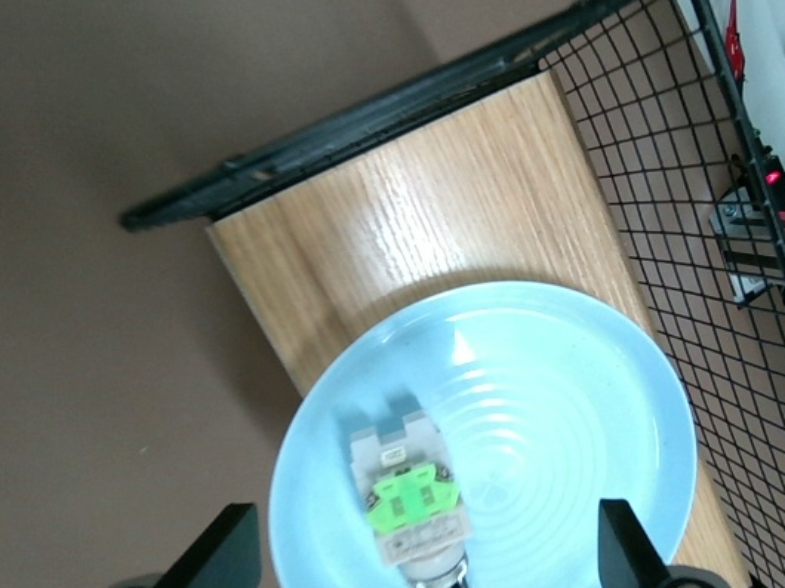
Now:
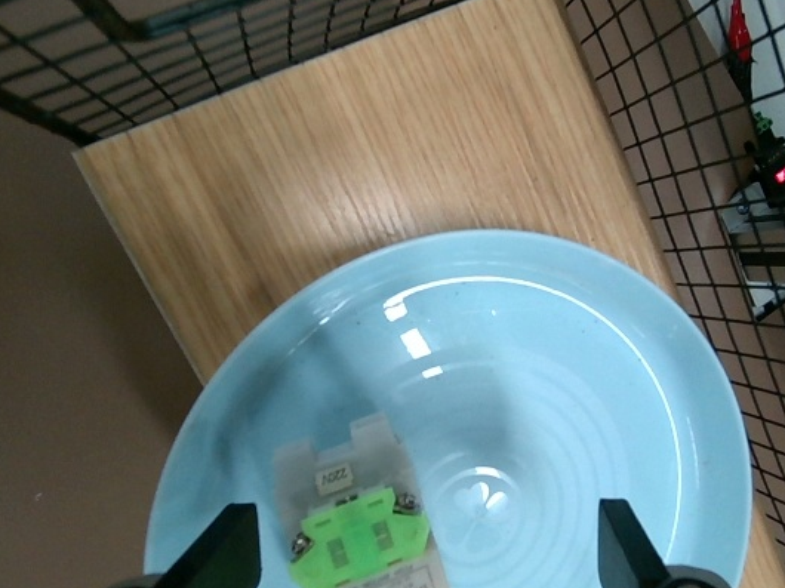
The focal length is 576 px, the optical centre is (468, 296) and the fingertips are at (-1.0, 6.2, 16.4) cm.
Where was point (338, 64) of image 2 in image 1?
[392, 152]
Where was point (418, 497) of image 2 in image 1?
[451, 468]
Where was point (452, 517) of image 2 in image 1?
[474, 481]
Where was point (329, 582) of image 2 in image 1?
[391, 525]
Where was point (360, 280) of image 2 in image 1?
[410, 317]
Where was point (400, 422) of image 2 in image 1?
[438, 414]
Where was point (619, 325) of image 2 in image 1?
[602, 343]
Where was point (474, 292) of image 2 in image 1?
[494, 320]
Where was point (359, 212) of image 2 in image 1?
[407, 262]
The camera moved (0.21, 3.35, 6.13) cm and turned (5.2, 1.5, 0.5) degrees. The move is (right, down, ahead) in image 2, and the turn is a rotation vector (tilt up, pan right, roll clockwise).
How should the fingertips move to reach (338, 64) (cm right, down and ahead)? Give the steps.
Match in image 1: (392, 152)
Lens distortion: small
Corrected for the turn = (392, 152) rotated by (-5.2, -1.5, -0.5) degrees = (377, 207)
Shift in y = 207 - 64 = 143 px
Pixels from centre = 207 - 296 = -89 px
Depth = (focal length * move down - pixels from centre * move ahead) / shift = (576 * 3.35 - (-89) * 6.13) / 143 = (1929.6 - (-545.57)) / 143 = 2475.17 / 143 = 17.3 cm
Right of the camera = (x - centre x) * depth / focal length = (338 - 468) * 17.3 / 576 = -3.9 cm
Down from the camera = (y - centre y) * depth / focal length = (64 - 296) * 17.3 / 576 = -7.0 cm
From the fingertips = (right, down, depth) - fingertips = (-3.9, -7.0, 17.3) - (-1.0, 6.2, 16.4) = (-2.9, -13.2, 0.9) cm
Between the fingers? no
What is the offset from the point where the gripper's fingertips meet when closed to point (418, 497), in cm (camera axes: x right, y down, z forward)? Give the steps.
Match in image 1: (451, 468)
Lens distortion: small
Corrected for the turn = (451, 468) rotated by (-5.2, -1.5, -0.5) degrees = (437, 527)
Shift in y = 527 - 497 = 30 px
Pixels from centre = 527 - 296 = 231 px
Depth = (focal length * move down - pixels from centre * move ahead) / shift = (576 * 3.35 - 231 * 6.13) / 30 = (1929.6 - 1416.03) / 30 = 513.57 / 30 = 17.1 cm
Right of the camera = (x - centre x) * depth / focal length = (418 - 468) * 17.1 / 576 = -1.5 cm
Down from the camera = (y - centre y) * depth / focal length = (497 - 296) * 17.1 / 576 = 6.0 cm
From the fingertips = (right, down, depth) - fingertips = (-1.5, 6.0, 17.1) - (-1.0, 6.2, 16.4) = (-0.5, -0.2, 0.7) cm
Between the fingers? maybe
